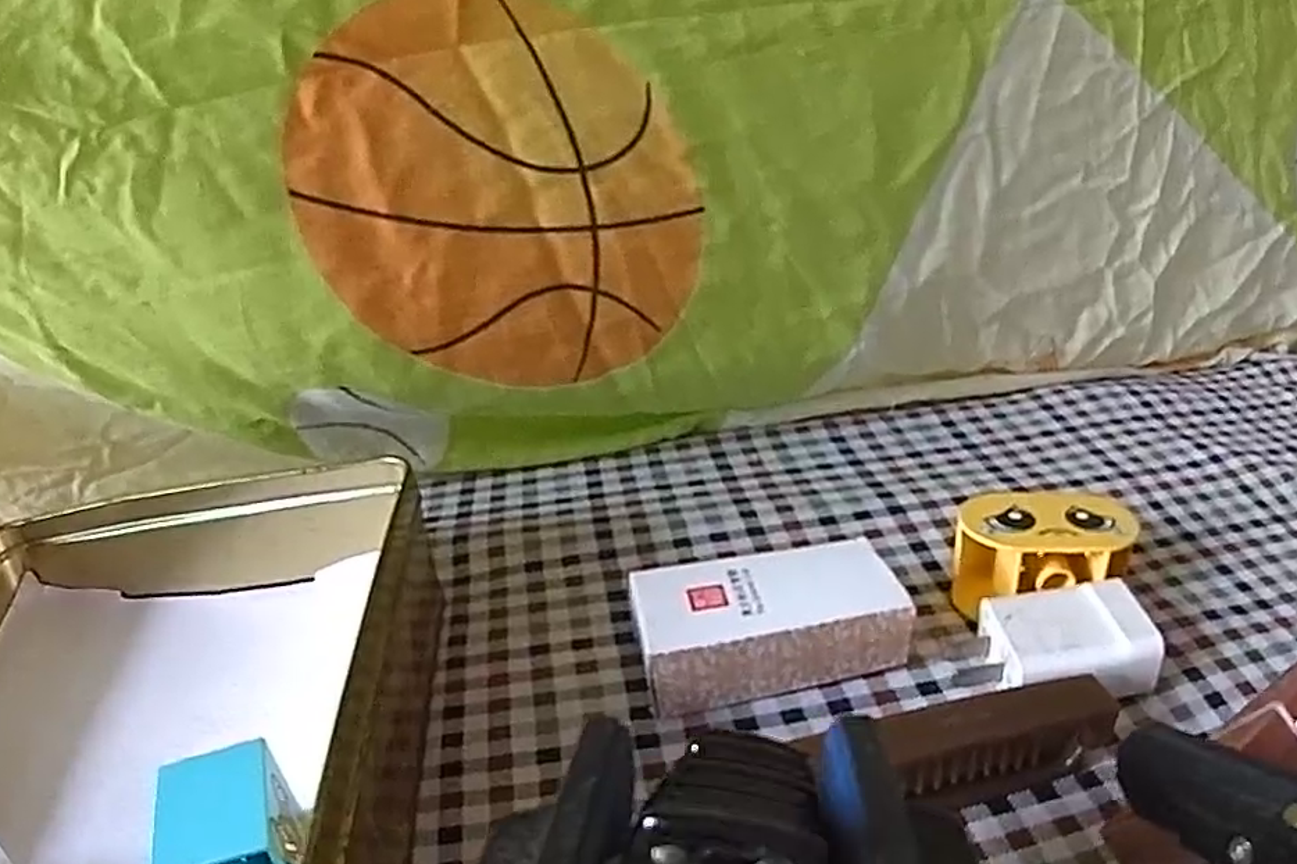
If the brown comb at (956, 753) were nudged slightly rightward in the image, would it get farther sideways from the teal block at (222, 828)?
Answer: yes
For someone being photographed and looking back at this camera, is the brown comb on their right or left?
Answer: left
